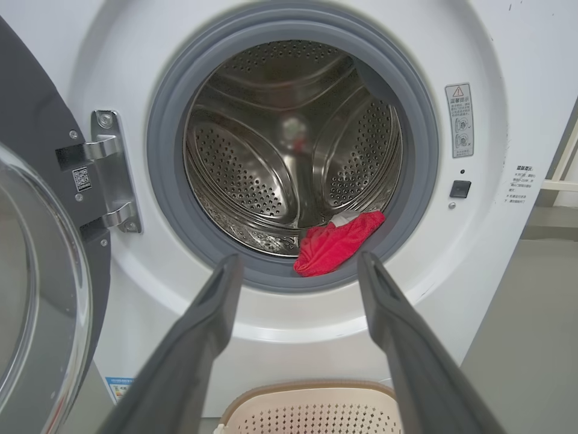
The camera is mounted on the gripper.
(1) Which of these is closer to the viewer: the washing machine @ (490, 61) or the red garment @ (337, 244)?
Solution: It looks like the washing machine is nearer.
(2) Looking from the camera, how much further away is the point at (336, 181) than the point at (153, 162)?
Solution: Something like 38 cm.
(3) The point at (24, 122) and the point at (310, 404): which one is nearer to the camera?
Solution: The point at (24, 122) is nearer.
(4) Work out how far the cream basket @ (309, 409) is from the camera's viewpoint.
Solution: About 48 cm.
(5) Am I right that the point at (540, 408) is closer to the camera than the point at (128, 103), or not? Yes or no?
Solution: no
(6) Depth reading at the point at (342, 143)?
Solution: It's roughly 69 cm from the lens.
(7) What's the distance between the cream basket @ (309, 409) and the red garment @ (337, 244)?
Solution: The distance is about 29 cm.
(8) How distant is the washing machine @ (490, 61) from the point at (24, 122)?
Solution: I'd say 42 cm.
